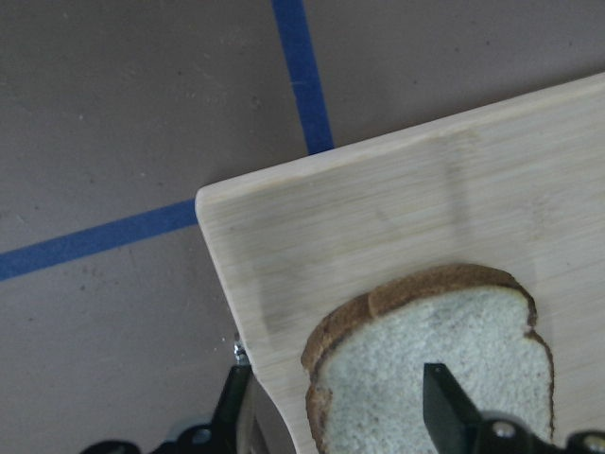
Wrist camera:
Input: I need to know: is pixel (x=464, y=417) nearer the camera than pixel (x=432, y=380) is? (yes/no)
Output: yes
